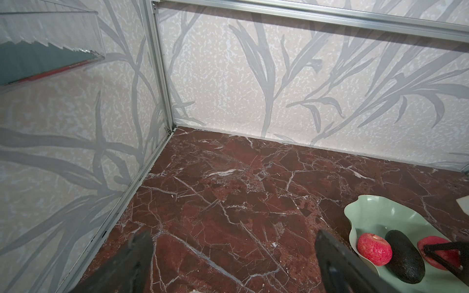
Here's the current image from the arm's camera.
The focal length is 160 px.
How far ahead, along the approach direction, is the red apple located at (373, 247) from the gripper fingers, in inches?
Around 6.0 inches
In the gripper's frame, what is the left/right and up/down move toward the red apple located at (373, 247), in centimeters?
29.7 centimeters right; 24.4 centimeters down
